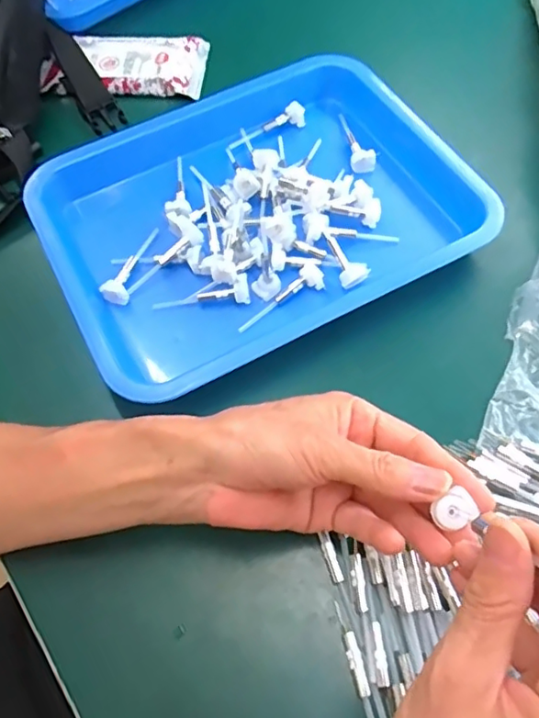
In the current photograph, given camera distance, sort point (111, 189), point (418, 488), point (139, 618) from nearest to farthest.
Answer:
point (418, 488) → point (139, 618) → point (111, 189)

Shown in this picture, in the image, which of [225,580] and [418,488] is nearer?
[418,488]

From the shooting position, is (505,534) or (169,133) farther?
(169,133)

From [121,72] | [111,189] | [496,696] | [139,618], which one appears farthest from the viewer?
[121,72]

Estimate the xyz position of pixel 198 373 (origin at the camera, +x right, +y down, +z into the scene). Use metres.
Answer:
(-0.041, 0.008, 0.335)

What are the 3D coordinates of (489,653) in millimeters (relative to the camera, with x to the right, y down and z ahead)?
(74, 99, 194)

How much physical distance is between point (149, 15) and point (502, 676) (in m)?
0.622

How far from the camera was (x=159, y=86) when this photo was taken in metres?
0.498

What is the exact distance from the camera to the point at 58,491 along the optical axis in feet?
0.928

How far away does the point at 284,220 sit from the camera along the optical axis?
1.305ft

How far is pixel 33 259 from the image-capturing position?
0.459 meters

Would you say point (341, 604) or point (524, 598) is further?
point (341, 604)

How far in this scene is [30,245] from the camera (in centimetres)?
44.5

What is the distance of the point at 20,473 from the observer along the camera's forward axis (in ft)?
0.931

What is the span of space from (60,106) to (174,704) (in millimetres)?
476

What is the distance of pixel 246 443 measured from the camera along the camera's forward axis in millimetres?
259

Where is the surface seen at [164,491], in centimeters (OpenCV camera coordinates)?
(-5.0, 6.3, 27.7)

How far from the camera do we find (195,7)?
585 mm

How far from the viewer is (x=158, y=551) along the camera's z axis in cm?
31.1

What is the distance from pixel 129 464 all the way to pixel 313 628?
126 mm

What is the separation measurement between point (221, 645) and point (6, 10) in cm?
48.0

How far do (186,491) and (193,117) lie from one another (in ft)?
1.016

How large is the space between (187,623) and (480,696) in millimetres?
158
